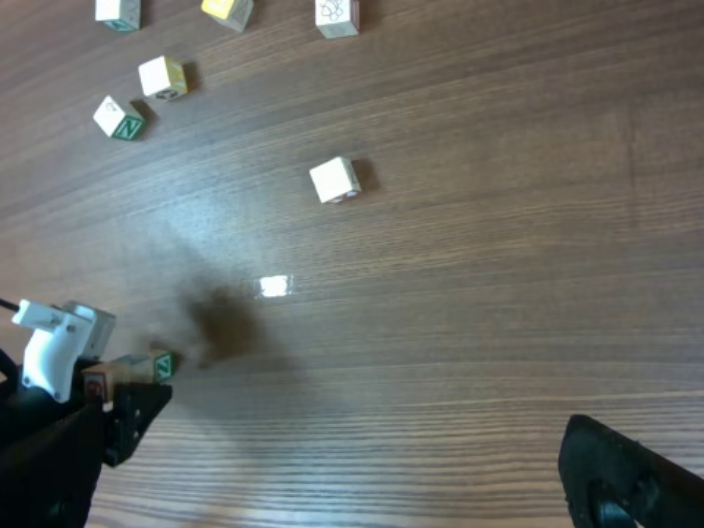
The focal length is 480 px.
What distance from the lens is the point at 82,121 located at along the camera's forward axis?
20.02 inches

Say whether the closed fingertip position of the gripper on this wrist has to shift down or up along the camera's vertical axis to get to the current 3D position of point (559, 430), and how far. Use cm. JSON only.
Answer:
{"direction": "down", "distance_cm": 10.1}

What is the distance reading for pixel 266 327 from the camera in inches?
18.21

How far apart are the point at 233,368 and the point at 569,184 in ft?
1.145

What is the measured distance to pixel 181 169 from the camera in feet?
1.568

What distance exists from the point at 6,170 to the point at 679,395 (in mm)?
716

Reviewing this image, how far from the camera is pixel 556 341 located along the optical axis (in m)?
0.391

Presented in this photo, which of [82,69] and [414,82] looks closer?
[414,82]

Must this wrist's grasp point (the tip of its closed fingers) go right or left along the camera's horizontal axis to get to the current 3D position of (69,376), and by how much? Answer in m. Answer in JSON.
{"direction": "left", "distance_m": 0.212}

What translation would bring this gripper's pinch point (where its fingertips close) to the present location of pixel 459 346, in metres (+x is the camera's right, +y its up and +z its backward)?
(0.096, -0.036, -0.317)

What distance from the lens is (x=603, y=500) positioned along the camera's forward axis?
0.083 m

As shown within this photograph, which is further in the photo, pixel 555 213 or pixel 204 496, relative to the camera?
pixel 204 496

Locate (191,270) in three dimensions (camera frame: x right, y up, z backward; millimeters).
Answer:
(-165, -7, -482)

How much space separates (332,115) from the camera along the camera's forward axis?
0.430 meters

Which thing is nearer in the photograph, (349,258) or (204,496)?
(349,258)

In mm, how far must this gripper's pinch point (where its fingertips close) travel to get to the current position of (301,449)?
396

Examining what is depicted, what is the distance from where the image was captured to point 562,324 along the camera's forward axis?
38.8cm

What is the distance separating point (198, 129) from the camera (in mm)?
469

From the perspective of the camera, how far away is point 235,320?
0.471m

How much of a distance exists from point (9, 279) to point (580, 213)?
2.040ft

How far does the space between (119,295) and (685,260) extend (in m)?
0.525

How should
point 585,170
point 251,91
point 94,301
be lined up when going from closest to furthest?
point 585,170
point 251,91
point 94,301

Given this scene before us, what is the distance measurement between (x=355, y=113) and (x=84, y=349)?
30.4cm

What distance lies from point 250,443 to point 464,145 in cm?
35.0

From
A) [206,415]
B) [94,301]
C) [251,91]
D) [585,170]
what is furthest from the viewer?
[94,301]

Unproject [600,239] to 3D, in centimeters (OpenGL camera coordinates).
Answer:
(19.3, 1.9, -37.7)

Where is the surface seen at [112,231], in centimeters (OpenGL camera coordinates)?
(-26.2, 3.6, -50.7)
